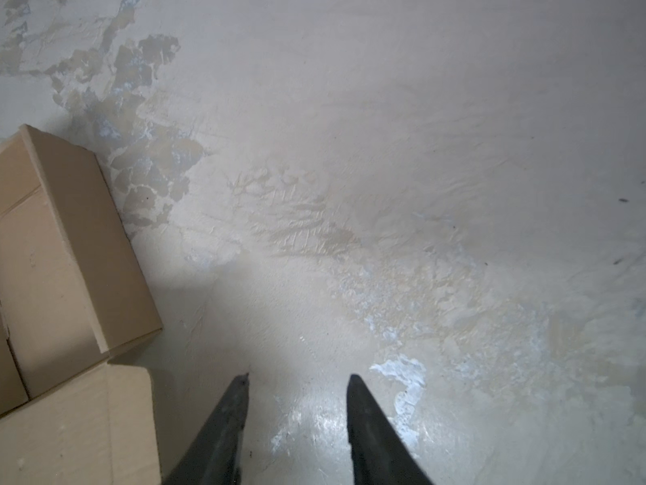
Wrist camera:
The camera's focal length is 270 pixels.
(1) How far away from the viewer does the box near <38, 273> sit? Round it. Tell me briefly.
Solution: 22 centimetres, roughly.
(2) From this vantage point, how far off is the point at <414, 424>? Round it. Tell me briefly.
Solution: 18 centimetres from the camera.
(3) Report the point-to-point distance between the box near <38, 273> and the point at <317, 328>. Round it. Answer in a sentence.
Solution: That's roughly 25 centimetres.
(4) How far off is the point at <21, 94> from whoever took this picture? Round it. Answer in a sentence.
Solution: The depth is 22 centimetres.
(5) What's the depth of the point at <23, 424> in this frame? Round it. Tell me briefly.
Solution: About 15 centimetres.
